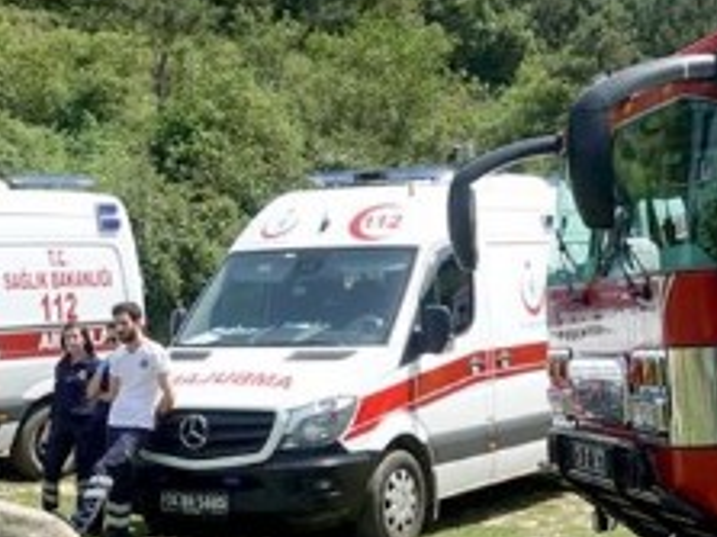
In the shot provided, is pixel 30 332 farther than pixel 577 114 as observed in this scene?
Yes

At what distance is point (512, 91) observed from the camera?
5674cm

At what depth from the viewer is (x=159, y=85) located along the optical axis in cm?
4413

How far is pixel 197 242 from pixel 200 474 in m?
17.9

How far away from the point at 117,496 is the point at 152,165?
2157cm

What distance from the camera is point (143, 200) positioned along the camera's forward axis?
2916 centimetres

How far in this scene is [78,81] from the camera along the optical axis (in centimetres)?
4196

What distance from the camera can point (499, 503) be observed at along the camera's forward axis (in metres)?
14.4

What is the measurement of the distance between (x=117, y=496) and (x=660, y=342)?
5324mm

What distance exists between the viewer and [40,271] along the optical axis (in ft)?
53.0

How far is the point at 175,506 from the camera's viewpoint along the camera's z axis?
39.2 feet

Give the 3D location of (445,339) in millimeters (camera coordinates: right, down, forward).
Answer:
(624, 508, 12752)

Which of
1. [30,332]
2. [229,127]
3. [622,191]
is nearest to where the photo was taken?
[622,191]

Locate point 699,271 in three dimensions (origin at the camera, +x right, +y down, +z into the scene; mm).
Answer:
(1430, 12, 7399)

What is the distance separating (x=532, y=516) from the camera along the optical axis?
13.7m

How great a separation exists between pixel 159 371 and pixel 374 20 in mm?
45717

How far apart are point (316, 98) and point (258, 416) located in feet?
101

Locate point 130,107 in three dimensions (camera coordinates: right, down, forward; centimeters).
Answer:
(-509, -359, 4060)

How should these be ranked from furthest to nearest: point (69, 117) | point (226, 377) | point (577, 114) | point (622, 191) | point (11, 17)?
point (11, 17)
point (69, 117)
point (226, 377)
point (622, 191)
point (577, 114)

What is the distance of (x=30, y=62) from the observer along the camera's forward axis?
4289 centimetres

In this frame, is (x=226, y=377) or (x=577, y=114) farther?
(x=226, y=377)

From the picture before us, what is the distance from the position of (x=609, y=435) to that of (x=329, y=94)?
34.6 meters

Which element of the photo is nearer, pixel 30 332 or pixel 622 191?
pixel 622 191
